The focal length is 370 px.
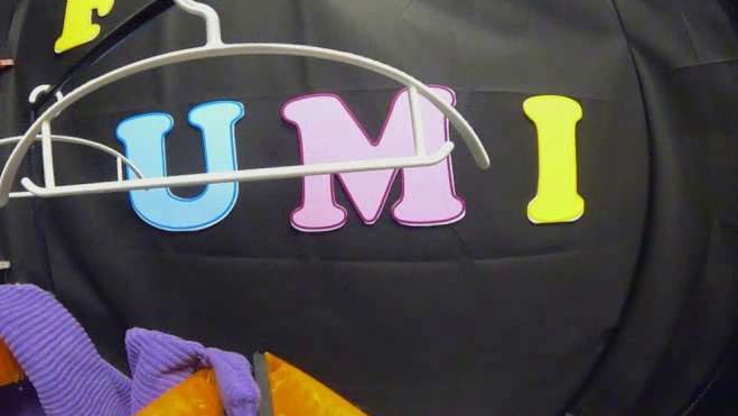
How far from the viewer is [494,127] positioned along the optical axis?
0.718 meters

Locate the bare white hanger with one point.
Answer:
(242, 117)

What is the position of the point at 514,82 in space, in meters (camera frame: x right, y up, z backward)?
(0.345, 0.294, -0.712)

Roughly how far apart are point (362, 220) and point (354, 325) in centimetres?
26.0

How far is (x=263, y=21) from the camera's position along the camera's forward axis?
0.688 meters

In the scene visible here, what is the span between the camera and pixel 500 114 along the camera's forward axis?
28.23 inches

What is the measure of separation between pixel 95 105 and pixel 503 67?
39.20 inches

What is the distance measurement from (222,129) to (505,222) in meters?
0.645

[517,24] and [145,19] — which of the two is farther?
[517,24]

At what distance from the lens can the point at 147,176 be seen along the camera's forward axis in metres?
0.692

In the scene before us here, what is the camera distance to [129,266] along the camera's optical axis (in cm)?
71.7

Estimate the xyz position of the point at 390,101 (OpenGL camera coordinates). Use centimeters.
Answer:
(5.4, 24.1, -70.8)

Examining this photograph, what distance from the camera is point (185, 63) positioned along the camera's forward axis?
2.258 feet

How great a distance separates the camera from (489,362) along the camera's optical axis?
765mm

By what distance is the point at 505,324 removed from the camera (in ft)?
2.479

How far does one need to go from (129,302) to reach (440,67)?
3.178ft

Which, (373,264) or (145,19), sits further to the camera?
(373,264)
